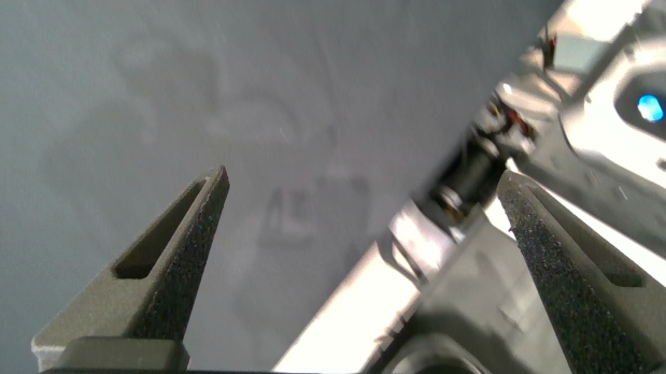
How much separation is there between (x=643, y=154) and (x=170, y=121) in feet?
1.370

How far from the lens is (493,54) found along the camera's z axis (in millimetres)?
287

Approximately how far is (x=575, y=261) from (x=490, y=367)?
10.63 inches

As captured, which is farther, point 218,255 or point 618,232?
point 618,232

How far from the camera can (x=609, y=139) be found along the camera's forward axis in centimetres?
31.6

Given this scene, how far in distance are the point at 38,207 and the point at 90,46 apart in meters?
0.126

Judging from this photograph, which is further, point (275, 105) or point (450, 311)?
point (450, 311)

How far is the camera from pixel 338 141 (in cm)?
27.7

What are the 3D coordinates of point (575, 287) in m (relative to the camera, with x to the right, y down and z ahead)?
(0.058, 0.024, 0.083)

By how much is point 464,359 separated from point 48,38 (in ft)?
1.359

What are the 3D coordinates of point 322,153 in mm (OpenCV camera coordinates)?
(-8, -27, 276)

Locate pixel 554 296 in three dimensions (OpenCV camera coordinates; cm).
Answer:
(5.9, 2.9, 9.1)

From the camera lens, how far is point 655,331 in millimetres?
67

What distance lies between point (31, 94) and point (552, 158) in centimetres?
42.2

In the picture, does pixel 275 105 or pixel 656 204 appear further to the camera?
pixel 656 204

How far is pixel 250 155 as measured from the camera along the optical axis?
0.889 ft

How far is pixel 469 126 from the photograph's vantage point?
0.944ft

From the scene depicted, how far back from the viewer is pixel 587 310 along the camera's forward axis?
78 mm

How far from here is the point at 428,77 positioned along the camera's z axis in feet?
0.926

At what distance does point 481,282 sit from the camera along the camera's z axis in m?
0.297

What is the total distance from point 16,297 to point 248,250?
173mm
